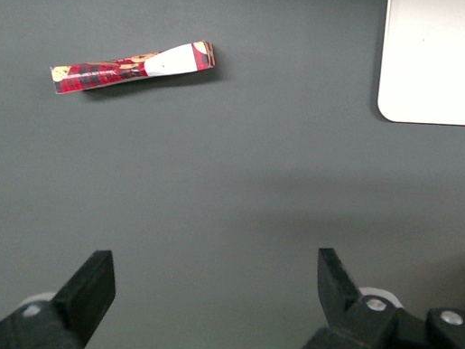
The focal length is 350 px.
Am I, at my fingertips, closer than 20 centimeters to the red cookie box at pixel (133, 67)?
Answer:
no
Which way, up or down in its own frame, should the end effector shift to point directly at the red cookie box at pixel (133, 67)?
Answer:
up
